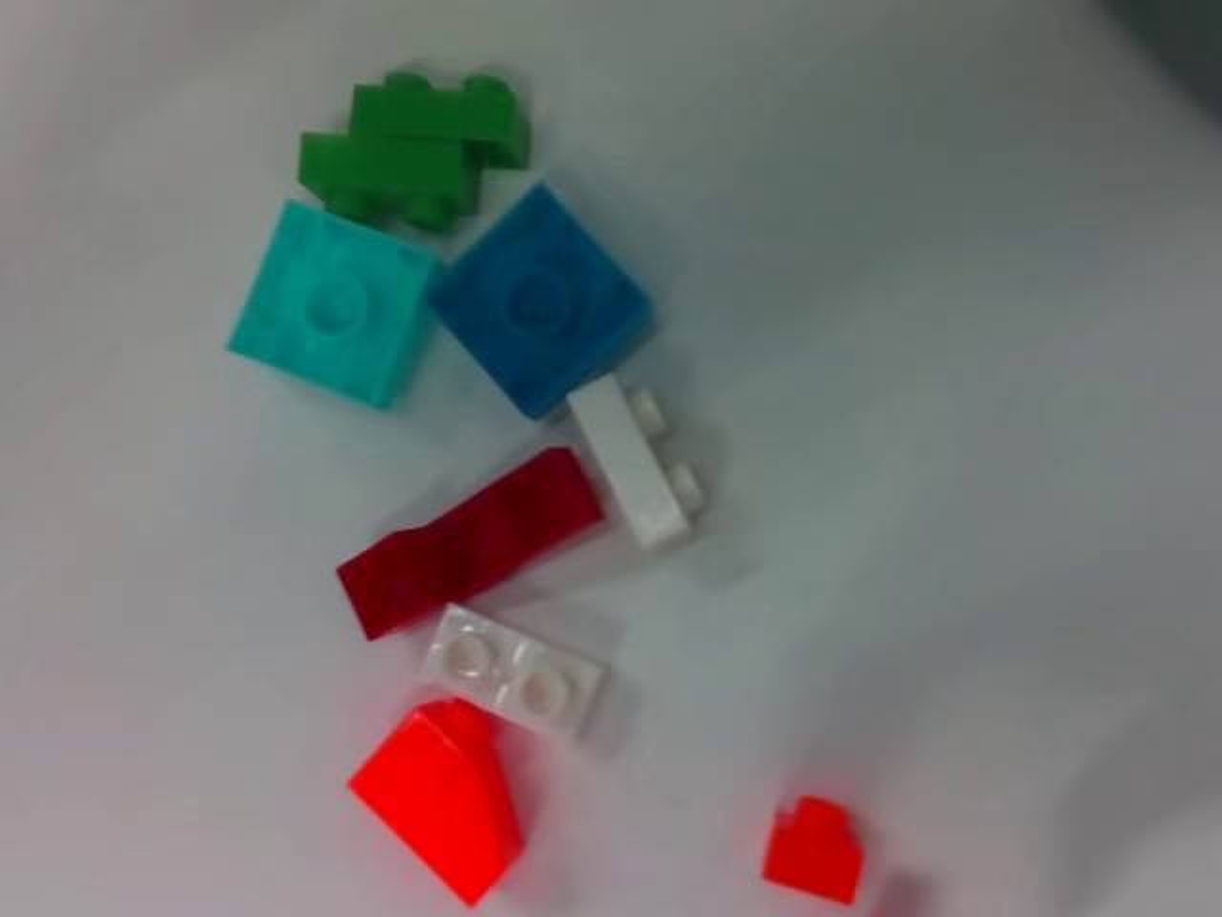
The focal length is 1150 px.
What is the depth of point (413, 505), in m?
0.223
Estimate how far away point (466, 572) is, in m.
0.210
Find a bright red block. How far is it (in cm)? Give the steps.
Pixel: (434, 784)
Opposite edges: (397, 730), (519, 853)
Apparent size = √((519 − 397)² + (853 − 730)²) = 173 px
Physical size ≈ 3.1 cm
Distance from the camera = focal length × physical size ÷ apparent size = 1150 × 3.1 ÷ 173 = 20.6 cm
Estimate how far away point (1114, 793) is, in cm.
20.2
